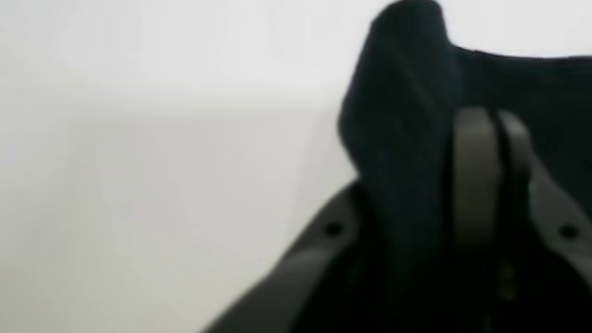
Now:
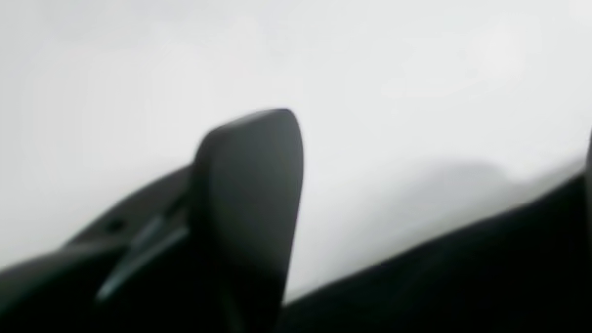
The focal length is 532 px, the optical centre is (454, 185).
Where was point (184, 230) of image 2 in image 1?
on the gripper
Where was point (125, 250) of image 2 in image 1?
on the gripper
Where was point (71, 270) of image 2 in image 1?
on the gripper
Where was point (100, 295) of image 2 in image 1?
on the gripper
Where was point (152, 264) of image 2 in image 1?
on the gripper
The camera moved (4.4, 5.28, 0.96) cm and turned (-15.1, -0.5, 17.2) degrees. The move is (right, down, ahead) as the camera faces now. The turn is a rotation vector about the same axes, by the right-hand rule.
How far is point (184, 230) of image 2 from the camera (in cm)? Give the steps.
Same point in image 1: it moves with the camera, so can't triangulate
Estimated depth ≈ 7.7 cm
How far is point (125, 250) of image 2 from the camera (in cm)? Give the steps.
Same point in image 1: it moves with the camera, so can't triangulate
Estimated depth ≈ 7.0 cm
